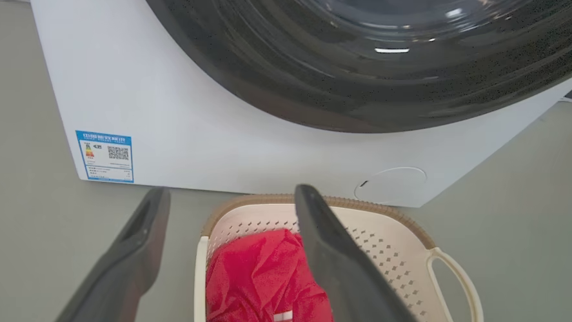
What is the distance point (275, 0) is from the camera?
0.249 meters

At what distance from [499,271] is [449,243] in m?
0.104

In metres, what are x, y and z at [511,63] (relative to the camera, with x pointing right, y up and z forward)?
(0.204, 0.090, 0.311)

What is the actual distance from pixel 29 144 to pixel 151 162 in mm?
236

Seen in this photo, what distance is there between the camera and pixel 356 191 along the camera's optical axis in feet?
1.797

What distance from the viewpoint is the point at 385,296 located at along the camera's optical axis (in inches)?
2.63

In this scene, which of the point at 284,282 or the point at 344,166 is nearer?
the point at 284,282

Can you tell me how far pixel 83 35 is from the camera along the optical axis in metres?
0.243

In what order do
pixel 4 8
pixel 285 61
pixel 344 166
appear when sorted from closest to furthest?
pixel 285 61, pixel 344 166, pixel 4 8

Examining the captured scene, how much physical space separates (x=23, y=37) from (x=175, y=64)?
55.4 cm

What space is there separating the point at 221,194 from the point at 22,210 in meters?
0.291

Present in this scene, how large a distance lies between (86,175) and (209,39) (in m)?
0.312

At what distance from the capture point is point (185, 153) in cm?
40.2

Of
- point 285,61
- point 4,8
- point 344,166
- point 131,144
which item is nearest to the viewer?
point 285,61

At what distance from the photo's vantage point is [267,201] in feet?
1.249

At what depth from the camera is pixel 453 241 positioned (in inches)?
25.35

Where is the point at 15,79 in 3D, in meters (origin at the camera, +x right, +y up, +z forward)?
(-0.505, 0.154, 0.504)

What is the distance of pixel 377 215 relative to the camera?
0.435 metres

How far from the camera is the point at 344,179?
20.04 inches

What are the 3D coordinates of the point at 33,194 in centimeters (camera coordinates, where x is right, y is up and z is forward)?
(-37.1, -5.1, 41.0)

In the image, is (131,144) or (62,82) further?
(131,144)

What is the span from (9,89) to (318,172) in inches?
22.37

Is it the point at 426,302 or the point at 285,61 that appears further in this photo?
the point at 426,302
